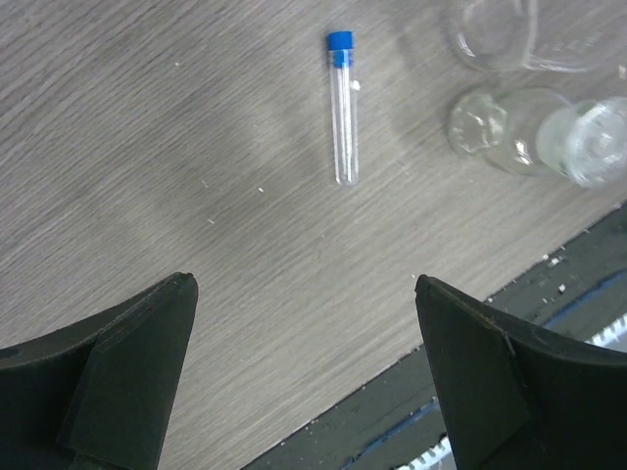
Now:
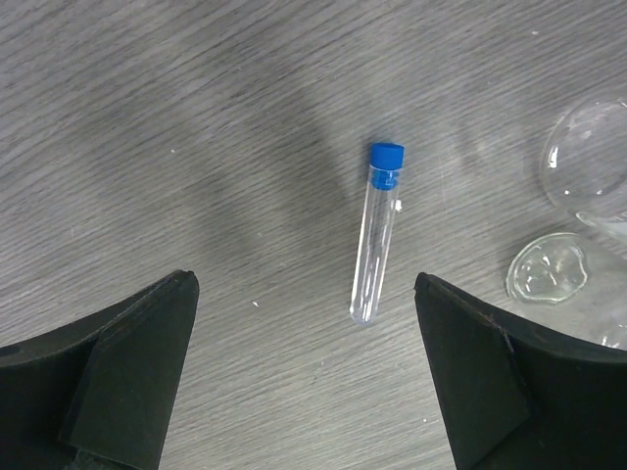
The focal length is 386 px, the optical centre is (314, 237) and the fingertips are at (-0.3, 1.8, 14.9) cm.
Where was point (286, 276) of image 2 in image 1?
[282, 160]
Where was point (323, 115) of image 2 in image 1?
[288, 17]
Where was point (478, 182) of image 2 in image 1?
[411, 57]
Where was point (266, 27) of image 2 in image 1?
out of view
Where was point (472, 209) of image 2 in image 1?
[411, 80]
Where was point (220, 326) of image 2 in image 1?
[236, 216]
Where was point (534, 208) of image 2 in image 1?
[455, 72]
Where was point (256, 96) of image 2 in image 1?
[235, 9]
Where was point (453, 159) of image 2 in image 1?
[389, 40]
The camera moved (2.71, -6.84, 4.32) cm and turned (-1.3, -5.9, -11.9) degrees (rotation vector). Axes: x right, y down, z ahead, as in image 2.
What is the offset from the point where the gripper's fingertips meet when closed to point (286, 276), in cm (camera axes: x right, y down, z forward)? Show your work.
Match in image 1: (282, 160)
Lens distortion: small
With the camera's turn undone = (282, 160) rotated by (1.3, 5.9, 11.9) degrees = (339, 150)
Disparity in y = 150 - 276 = -126 px
Pixels from centre = 150 - 237 = -87 px
Depth = (focal length · move down - pixels from centre · move ahead) / disparity = (386 · (-6.84) - (-87) · 4.32) / (-126) = (-2640.24 - (-375.84)) / (-126) = -2264.4 / (-126) = 18.0 cm
Right of the camera = (x - centre x) · depth / focal length = (286 - 314) · 18.0 / 386 = -1.3 cm
Down from the camera = (y - centre y) · depth / focal length = (276 - 237) · 18.0 / 386 = 1.8 cm
Offset = (right, down, depth) - fingertips = (-1.3, 1.8, 18.0) - (-0.3, 1.8, 14.9) = (-1.0, 0.0, 3.1) cm
Between the fingers? no
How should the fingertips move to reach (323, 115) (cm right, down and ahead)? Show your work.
Match in image 1: (288, 17)
Lens distortion: small
With the camera's turn undone = (288, 17) rotated by (1.3, 5.9, 11.9) degrees = (375, 8)
Disparity in y = 8 - 115 = -107 px
Pixels from centre = 8 - 237 = -229 px
Depth = (focal length · move down - pixels from centre · move ahead) / disparity = (386 · (-6.84) - (-229) · 4.32) / (-107) = (-2640.24 - (-989.28)) / (-107) = -1650.96 / (-107) = 15.4 cm
Right of the camera = (x - centre x) · depth / focal length = (323 - 314) · 15.4 / 386 = 0.4 cm
Down from the camera = (y - centre y) · depth / focal length = (115 - 237) · 15.4 / 386 = -4.9 cm
Offset = (right, down, depth) - fingertips = (0.4, -4.9, 15.4) - (-0.3, 1.8, 14.9) = (0.7, -6.7, 0.5) cm
Between the fingers? no
